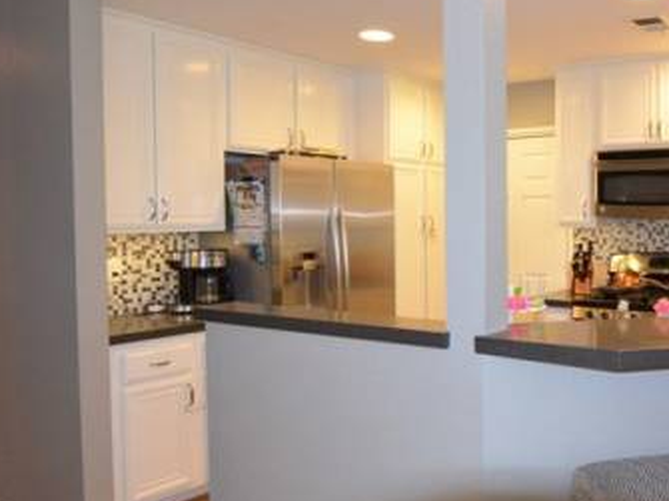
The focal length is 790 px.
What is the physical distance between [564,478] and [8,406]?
2.62m

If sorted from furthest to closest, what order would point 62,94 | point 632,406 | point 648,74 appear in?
point 648,74, point 62,94, point 632,406

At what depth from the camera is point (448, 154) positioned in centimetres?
205

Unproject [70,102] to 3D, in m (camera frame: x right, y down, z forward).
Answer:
(-0.98, -0.58, 3.36)

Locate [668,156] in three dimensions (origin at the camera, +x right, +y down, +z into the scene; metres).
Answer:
(1.85, -0.53, 4.11)

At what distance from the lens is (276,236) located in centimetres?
432

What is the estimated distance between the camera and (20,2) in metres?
3.58

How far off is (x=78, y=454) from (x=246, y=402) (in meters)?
1.16

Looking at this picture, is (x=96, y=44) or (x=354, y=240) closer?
(x=96, y=44)

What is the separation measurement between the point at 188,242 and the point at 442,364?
2.78m

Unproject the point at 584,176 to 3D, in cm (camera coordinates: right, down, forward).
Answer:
(151, -45, 458)

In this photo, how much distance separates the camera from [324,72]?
4.79 meters

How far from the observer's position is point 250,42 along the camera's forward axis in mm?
4313

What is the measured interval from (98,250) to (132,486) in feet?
3.32

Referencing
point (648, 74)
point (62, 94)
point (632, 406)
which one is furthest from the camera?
point (648, 74)

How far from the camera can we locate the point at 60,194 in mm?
3427

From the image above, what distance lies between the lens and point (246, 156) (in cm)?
443

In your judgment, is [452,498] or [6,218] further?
[6,218]

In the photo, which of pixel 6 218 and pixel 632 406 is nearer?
pixel 632 406

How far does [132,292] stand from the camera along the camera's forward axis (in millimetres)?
4373

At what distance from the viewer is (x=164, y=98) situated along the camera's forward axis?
13.0ft

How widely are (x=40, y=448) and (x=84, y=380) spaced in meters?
0.43

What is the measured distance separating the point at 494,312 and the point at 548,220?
11.0ft
